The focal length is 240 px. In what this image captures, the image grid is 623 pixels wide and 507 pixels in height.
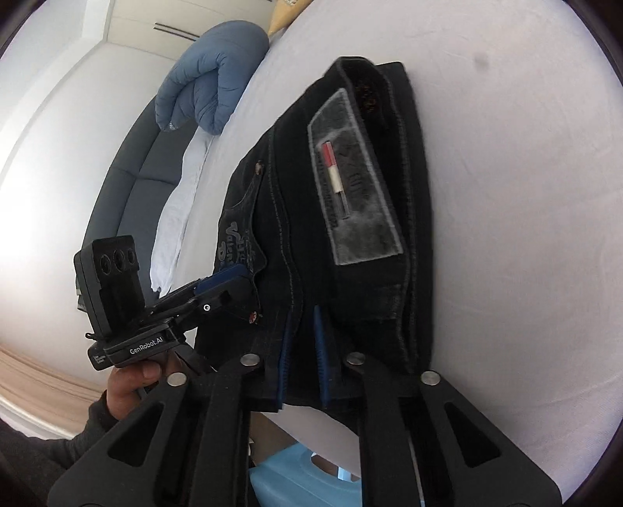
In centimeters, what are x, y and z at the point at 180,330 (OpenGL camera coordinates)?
(-8.9, -5.6, -15.0)

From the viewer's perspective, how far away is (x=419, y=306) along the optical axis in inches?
3.76

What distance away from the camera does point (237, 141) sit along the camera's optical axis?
536 mm

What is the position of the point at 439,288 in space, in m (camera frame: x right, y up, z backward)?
(0.061, -0.016, -0.095)

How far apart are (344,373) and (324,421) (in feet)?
0.30

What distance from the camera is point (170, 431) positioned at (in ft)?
0.15

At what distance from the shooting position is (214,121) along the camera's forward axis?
1.00m

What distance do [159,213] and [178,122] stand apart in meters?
0.72

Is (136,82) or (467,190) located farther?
(136,82)

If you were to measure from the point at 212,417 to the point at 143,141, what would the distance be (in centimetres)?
226.2

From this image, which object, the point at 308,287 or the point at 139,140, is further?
the point at 139,140

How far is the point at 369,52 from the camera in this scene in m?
0.17

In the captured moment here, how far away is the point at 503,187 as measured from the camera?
7.1 cm

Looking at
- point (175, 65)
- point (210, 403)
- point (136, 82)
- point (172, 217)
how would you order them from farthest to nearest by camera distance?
1. point (136, 82)
2. point (172, 217)
3. point (175, 65)
4. point (210, 403)

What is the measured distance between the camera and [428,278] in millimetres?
99

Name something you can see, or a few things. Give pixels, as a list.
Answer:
- light blue container [287, 479]
- pants [350, 272]

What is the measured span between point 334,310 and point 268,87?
546mm

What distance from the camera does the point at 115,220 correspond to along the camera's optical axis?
138.6cm
